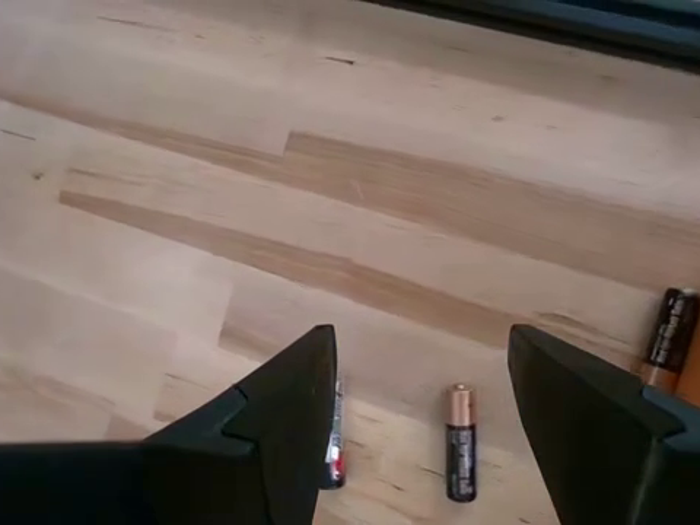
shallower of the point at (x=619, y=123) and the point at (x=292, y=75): The point at (x=619, y=123)
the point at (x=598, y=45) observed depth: 20.4cm
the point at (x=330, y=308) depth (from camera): 22.9cm
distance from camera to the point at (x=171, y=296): 24.9cm
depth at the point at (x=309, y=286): 23.2cm
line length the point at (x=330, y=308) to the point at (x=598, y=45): 17.2cm
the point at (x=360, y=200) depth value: 22.8cm
